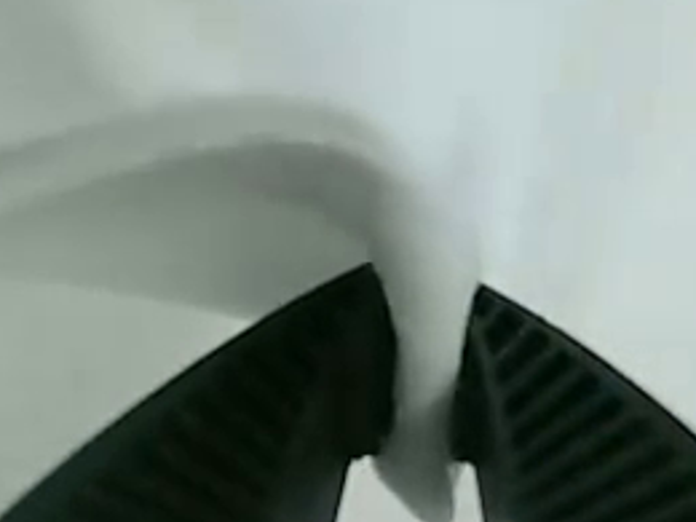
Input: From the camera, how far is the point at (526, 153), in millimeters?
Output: Maybe 174 millimeters.
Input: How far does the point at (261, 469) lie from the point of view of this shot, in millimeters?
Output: Maybe 105 millimeters.
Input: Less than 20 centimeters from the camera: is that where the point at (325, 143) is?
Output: Yep.
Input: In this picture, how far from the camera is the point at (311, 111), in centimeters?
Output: 16.8 centimeters, roughly.
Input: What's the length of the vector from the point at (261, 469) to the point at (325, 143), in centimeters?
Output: It comes to 6.9 centimeters.
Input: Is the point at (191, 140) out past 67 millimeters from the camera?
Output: Yep.
